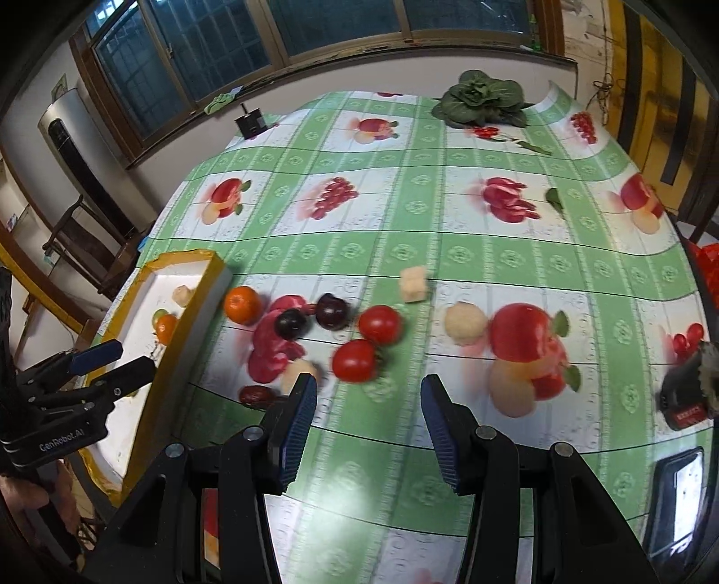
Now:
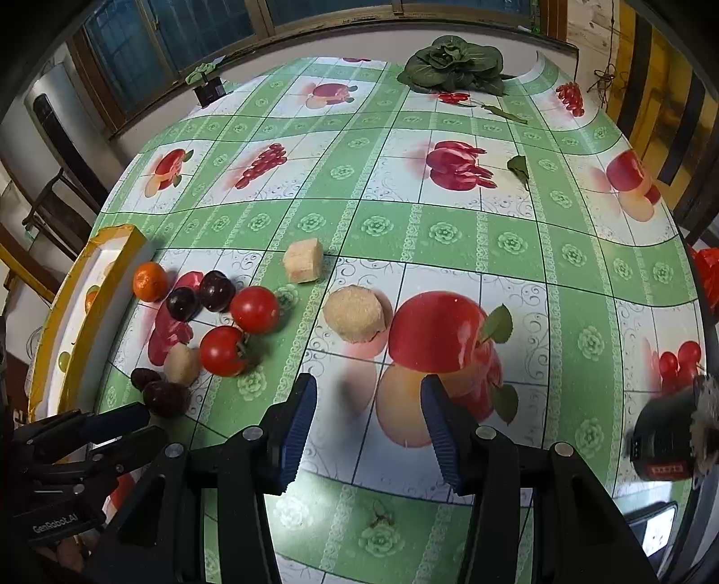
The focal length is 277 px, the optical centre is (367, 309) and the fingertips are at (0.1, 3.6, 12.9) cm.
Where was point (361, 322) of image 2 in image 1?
[474, 330]
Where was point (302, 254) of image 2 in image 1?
[416, 278]
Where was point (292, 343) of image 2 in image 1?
[412, 350]
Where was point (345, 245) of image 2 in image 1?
[439, 270]
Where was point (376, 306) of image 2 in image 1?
[482, 317]
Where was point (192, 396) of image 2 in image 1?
[316, 407]
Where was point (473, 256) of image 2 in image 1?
[535, 275]
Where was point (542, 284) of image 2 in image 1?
[584, 292]
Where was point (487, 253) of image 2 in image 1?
[544, 272]
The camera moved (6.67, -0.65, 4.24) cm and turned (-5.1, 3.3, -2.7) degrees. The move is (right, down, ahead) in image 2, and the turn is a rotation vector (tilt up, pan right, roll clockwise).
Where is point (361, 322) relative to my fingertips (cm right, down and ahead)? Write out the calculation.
In image 1: (474, 330)
Lens distortion: too large to triangulate
Estimated depth ≈ 14.6 cm
Right of the camera = (x − centre x) × depth ÷ focal length = (361 − 367) × 14.6 ÷ 277 = -0.3 cm
Down from the camera = (y − centre y) × depth ÷ focal length = (322 − 309) × 14.6 ÷ 277 = 0.7 cm
From the fingertips = (right, down, depth) − fingertips = (-0.3, 0.7, 14.6) − (0.1, 3.6, 12.9) = (-0.4, -2.9, 1.7) cm
If I closed now, would that point be between the fingertips? no
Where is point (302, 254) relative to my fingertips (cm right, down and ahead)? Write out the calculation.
In image 1: (416, 278)
Lens distortion: small
With the camera's turn undone = (416, 278) rotated by (5.1, -3.3, 2.7) degrees = (402, 255)
Shift in x = 402 − 302 = 100 px
Pixels from centre = 402 − 367 = 35 px
Depth = (focal length × move right − pixels from centre × move ahead) ÷ shift = (277 × 6.67 − 35 × 4.24) ÷ 100 = (1847.59 − 148.4) ÷ 100 = 1699.19 ÷ 100 = 17.0 cm
Right of the camera ≈ -4.1 cm
Down from the camera ≈ -3.5 cm
From the fingertips = (right, down, depth) − fingertips = (-4.1, -3.5, 17.0) − (0.1, 3.6, 12.9) = (-4.2, -7.1, 4.1) cm
If I closed now, would that point be between the fingertips? no
